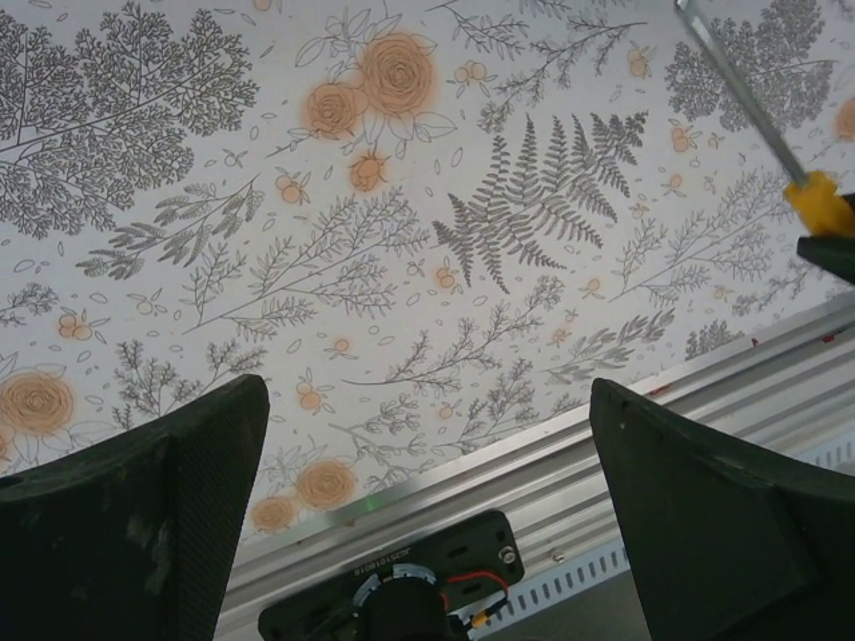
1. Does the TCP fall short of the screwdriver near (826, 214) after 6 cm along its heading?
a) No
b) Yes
b
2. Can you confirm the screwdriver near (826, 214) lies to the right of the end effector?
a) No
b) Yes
b
